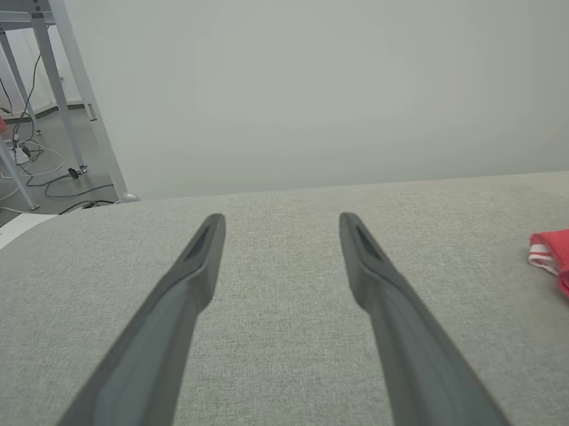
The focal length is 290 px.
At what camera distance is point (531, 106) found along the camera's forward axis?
0.581 m

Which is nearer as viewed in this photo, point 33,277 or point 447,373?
point 447,373

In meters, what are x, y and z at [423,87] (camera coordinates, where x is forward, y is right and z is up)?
(0.555, 0.267, 0.242)

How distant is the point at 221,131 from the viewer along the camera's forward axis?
0.595 meters

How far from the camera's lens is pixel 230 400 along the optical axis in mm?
183

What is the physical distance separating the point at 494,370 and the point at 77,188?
1550 mm

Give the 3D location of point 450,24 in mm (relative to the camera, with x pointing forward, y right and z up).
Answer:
(495, 291, 330)

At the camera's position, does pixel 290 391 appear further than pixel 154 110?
No

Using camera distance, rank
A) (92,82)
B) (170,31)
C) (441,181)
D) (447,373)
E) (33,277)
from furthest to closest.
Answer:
1. (92,82)
2. (170,31)
3. (441,181)
4. (33,277)
5. (447,373)

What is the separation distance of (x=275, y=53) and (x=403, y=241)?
407 mm

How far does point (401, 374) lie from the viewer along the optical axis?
0.202 feet

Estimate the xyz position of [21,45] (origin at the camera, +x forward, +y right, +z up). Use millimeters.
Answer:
(1918, -1953, 1248)

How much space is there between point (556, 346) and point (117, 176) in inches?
29.99

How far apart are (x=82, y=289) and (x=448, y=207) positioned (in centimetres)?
41.1

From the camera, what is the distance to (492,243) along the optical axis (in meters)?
0.296

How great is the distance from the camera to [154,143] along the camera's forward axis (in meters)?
0.610

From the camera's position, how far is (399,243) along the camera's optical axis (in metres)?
0.300

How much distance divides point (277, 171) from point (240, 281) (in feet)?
1.370

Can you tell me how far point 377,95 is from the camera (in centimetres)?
56.0

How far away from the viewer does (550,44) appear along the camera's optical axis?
1.695ft

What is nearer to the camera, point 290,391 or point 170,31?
point 290,391

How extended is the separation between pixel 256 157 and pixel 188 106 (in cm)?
17.3

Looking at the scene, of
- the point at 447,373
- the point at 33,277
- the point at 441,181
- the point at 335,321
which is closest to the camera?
the point at 447,373
